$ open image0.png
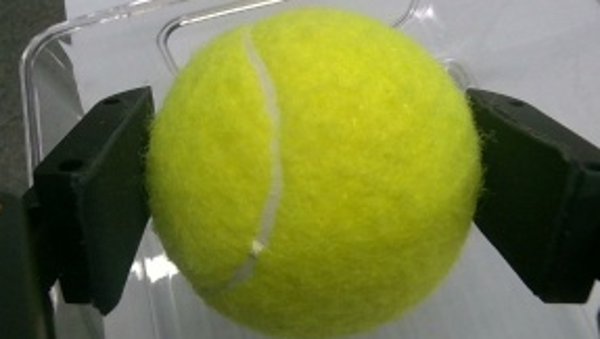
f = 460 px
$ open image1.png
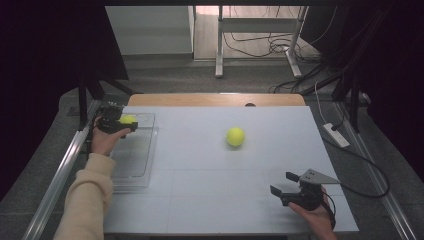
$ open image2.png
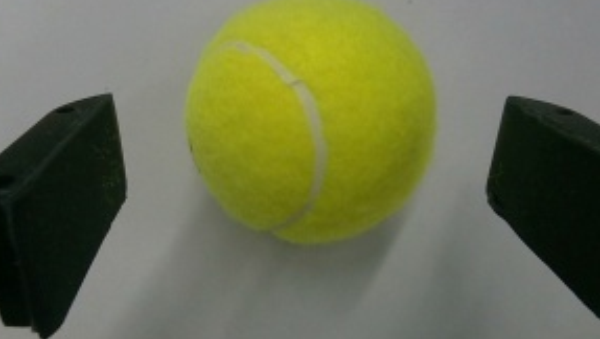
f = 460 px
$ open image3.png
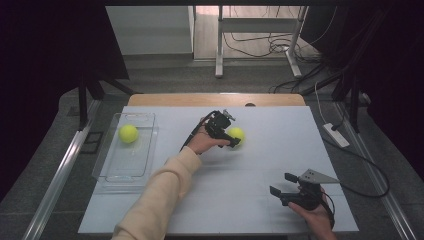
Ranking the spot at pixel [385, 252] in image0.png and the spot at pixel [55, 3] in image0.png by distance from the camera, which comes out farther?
the spot at pixel [55, 3] in image0.png
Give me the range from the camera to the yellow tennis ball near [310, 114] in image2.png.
9.6 cm
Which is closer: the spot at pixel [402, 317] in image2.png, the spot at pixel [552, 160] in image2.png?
the spot at pixel [552, 160] in image2.png
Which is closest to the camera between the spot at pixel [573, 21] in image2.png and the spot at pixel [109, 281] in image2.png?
the spot at pixel [109, 281] in image2.png
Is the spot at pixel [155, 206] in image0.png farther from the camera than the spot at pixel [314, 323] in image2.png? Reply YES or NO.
NO
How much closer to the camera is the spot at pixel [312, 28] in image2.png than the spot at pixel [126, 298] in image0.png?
6.8 cm
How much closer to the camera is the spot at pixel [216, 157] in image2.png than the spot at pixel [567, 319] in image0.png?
5.9 cm
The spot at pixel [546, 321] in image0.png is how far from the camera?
16.5 cm
